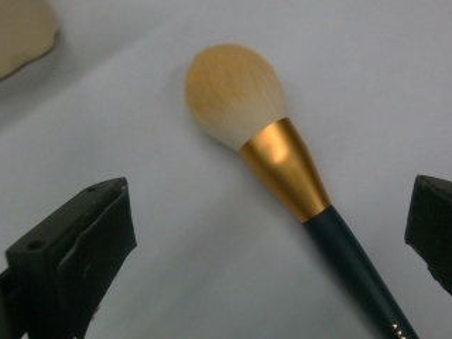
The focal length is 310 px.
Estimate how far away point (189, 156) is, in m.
0.16
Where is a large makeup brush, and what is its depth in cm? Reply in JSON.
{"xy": [233, 88], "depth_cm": 14.0}
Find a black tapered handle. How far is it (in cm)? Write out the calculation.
Position in the image: (329, 230)
Endpoints: (347, 289), (375, 270)
Apparent size = sqrt((375 - 347)**2 + (289 - 270)**2) = 34 px
Physical size ~ 1.5 cm
Distance = focal length * physical size / apparent size = 310 * 1.5 / 34 = 13.7 cm
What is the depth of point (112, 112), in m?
0.17
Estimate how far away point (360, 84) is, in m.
0.18
